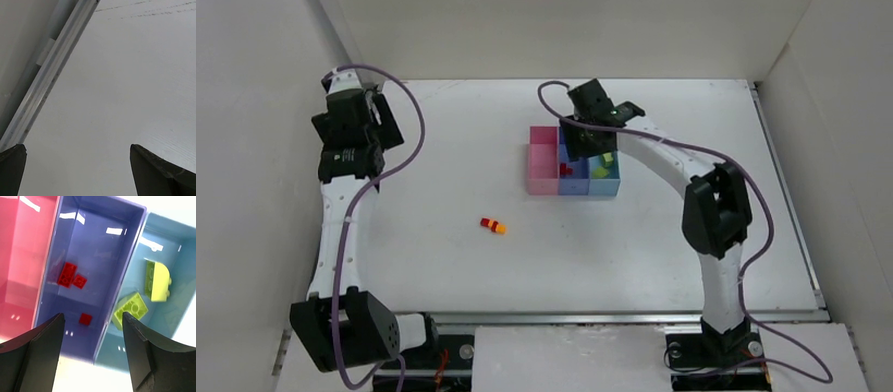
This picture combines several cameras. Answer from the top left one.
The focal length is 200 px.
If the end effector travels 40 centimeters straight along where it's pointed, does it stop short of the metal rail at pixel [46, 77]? no
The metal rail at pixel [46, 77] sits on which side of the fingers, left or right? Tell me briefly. To grasp the metal rail at pixel [46, 77], the jaws have to slide left.
